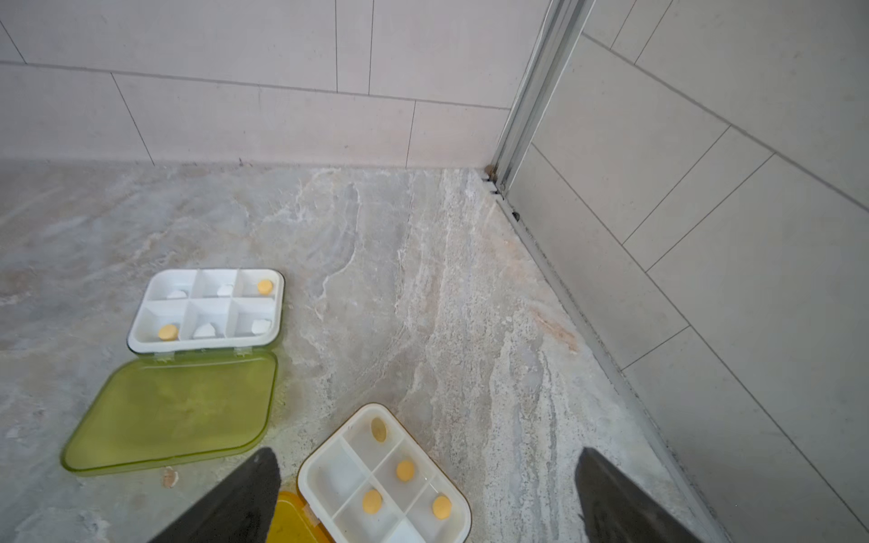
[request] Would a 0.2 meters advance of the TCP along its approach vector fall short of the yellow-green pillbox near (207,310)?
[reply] No
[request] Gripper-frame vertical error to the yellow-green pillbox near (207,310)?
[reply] Down 0.029 meters
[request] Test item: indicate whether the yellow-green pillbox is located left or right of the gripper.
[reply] left
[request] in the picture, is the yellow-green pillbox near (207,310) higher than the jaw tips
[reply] Yes
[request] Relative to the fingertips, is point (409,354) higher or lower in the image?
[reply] Higher
